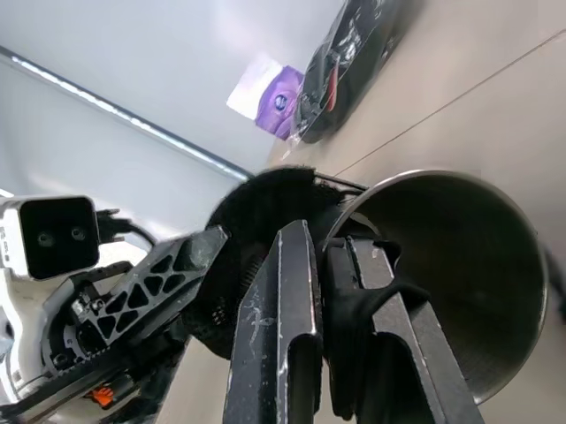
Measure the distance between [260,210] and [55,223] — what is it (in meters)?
0.099

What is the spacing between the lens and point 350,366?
6.2 centimetres

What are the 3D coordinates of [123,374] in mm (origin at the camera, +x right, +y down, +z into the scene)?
(-61, 64, 136)

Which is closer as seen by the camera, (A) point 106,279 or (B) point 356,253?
(B) point 356,253

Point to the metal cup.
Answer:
(460, 275)

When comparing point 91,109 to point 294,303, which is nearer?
point 294,303

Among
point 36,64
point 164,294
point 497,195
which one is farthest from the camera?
point 36,64

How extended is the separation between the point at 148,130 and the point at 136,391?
0.960 meters

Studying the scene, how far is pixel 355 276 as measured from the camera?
0.234 feet

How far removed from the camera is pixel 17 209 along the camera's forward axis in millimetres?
144

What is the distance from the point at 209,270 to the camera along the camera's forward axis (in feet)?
0.405

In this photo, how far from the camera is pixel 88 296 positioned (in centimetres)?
15.7

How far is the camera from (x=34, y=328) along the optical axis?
15.9 cm

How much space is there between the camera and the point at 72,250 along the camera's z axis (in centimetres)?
16.2

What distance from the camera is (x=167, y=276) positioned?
0.128 m

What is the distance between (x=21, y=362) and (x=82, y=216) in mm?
67

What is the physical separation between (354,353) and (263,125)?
1.839ft

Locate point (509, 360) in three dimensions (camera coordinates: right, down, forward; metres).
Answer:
(0.061, 0.040, 0.092)
